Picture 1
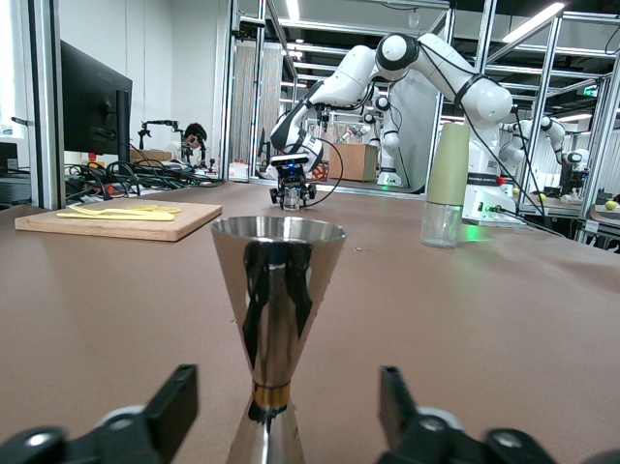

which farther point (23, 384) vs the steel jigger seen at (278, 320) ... Point (23, 384)
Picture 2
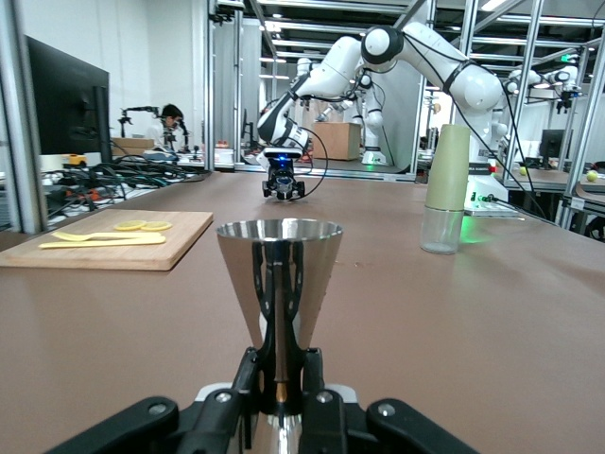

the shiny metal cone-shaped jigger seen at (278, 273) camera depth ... 4.5 in
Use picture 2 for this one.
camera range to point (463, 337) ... 15.3 in
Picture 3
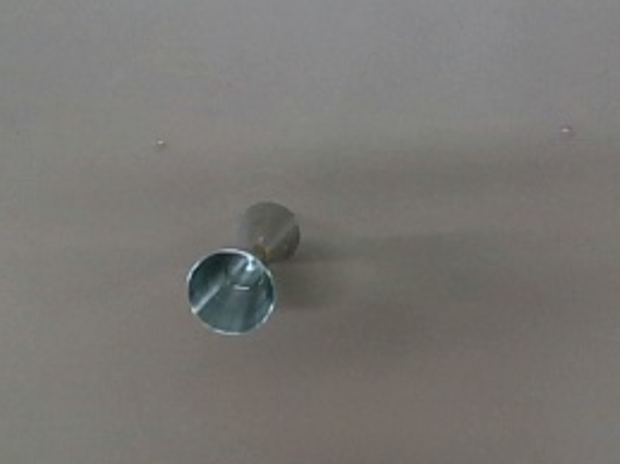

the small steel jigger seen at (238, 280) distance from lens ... 19.7 in
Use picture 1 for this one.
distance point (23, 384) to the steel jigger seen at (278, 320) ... 7.4 in
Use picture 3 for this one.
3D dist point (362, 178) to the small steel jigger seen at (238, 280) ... 5.0 in
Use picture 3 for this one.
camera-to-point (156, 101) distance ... 23.2 in
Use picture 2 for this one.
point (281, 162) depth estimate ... 42.8 in
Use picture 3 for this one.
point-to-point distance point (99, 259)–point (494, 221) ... 10.3 in
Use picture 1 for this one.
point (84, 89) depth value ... 48.0 in
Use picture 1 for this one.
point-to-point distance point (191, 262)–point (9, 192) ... 20.1 in
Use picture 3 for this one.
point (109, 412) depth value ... 26.0 in
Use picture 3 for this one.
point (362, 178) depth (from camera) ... 23.2 in
